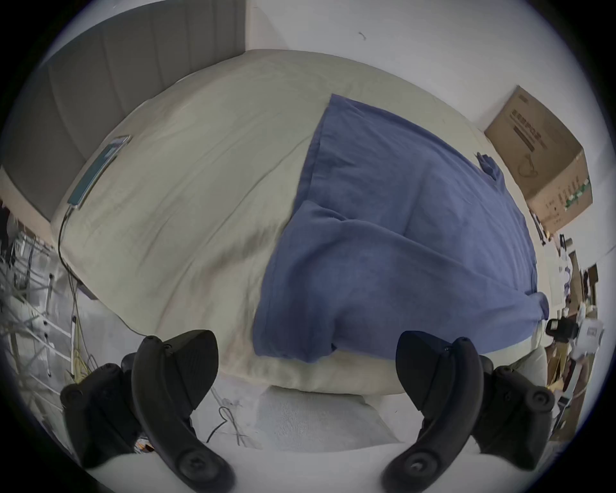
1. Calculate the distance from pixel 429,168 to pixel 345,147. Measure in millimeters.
Approx. 138 millimetres.
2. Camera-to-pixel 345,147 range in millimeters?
Approx. 213 millimetres.
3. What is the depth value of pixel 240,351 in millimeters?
Approx. 113 millimetres.
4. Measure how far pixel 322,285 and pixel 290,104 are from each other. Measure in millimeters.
Approx. 292 millimetres.
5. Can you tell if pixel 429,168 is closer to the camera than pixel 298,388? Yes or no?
No.
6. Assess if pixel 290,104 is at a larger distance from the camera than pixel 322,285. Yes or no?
Yes.
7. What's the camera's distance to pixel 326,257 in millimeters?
Approx. 150 millimetres.
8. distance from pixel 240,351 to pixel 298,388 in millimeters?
Approx. 53 millimetres.
